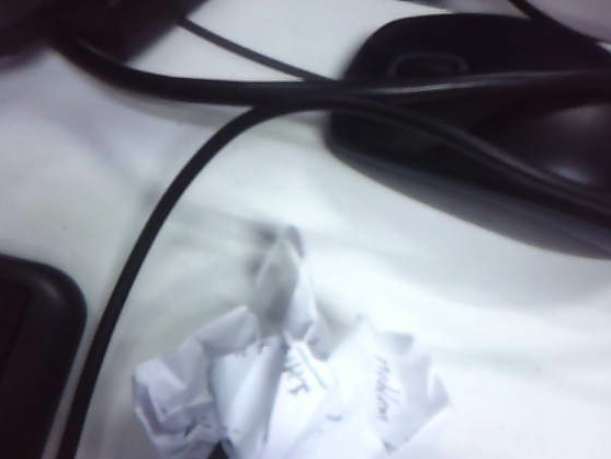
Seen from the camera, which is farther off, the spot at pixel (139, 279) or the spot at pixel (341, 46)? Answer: spot at pixel (341, 46)
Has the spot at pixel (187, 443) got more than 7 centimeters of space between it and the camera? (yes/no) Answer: Yes
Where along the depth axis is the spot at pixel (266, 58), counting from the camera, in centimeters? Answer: 16.4
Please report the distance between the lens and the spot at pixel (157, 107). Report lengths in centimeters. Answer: 15.4
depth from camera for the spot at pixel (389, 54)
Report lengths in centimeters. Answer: 15.0
